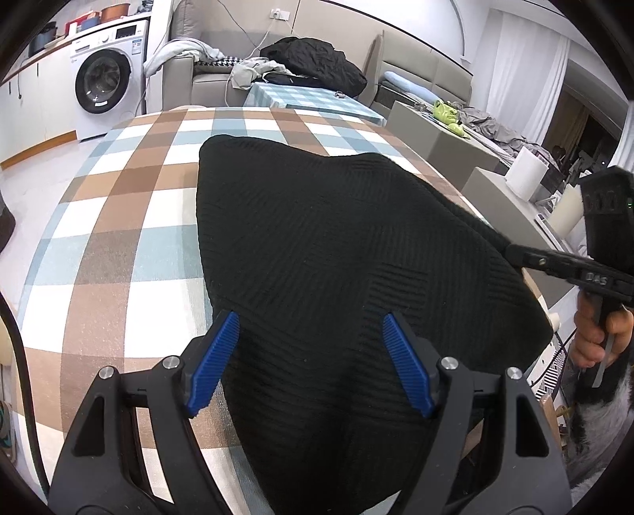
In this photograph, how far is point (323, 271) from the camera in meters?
0.205

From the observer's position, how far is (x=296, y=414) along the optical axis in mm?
124

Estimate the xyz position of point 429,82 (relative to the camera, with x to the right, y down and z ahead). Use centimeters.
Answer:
(171.3, -240.0, 257.4)

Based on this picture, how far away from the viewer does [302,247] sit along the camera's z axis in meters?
0.217

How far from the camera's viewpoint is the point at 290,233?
225 mm

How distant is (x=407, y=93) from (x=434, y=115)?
1.641m

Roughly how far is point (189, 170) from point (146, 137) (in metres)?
0.194

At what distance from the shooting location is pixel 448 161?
2.794 feet

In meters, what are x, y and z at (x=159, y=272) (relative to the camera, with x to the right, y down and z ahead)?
(-0.138, 0.020, 0.194)

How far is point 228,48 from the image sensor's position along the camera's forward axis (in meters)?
1.513

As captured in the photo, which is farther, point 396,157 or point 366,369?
point 396,157

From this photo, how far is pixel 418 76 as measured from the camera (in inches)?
97.93

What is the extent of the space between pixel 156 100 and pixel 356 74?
154.2 cm

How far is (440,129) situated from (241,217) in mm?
895

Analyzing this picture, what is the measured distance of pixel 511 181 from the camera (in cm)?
51.4

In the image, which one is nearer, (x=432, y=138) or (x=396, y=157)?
(x=396, y=157)
